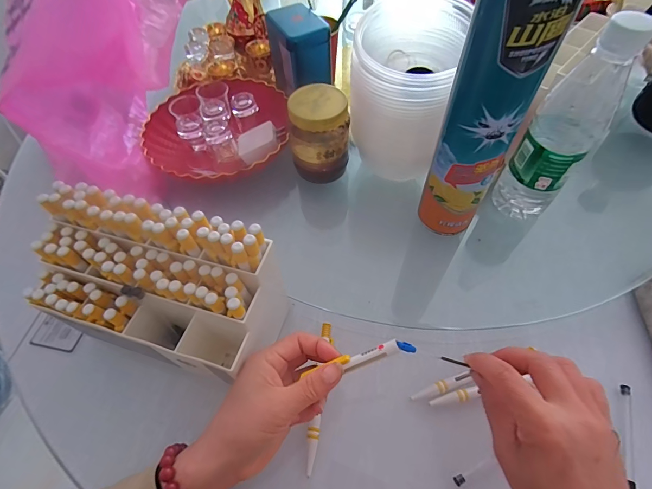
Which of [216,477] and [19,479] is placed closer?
[216,477]

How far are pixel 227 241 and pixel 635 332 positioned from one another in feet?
1.412

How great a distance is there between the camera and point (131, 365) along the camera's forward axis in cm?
37.0

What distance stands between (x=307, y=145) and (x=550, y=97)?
24.8 centimetres

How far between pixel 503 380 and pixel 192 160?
1.496ft

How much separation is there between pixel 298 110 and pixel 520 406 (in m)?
0.343

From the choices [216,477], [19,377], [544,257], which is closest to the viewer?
[216,477]

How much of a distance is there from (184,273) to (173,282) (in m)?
0.013

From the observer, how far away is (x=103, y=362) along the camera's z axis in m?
0.373

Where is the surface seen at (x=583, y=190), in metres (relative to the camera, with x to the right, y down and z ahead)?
(0.499, -0.105, 0.671)

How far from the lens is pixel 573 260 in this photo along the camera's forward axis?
1.425ft

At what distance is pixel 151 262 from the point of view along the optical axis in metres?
0.291

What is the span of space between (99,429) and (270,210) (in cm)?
33.1

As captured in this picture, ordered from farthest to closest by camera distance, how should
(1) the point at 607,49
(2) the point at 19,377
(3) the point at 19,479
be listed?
(3) the point at 19,479 > (2) the point at 19,377 > (1) the point at 607,49

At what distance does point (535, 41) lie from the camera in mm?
227

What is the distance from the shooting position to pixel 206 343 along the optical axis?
1.009ft

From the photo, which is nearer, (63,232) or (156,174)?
(63,232)

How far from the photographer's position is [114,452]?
0.324 metres

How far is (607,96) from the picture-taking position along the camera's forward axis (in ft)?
0.977

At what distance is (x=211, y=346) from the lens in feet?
1.015

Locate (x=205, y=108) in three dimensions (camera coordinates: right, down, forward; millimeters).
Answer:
(-163, -184, 468)

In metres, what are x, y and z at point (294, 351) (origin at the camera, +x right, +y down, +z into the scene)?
(-0.027, 0.091, 0.293)
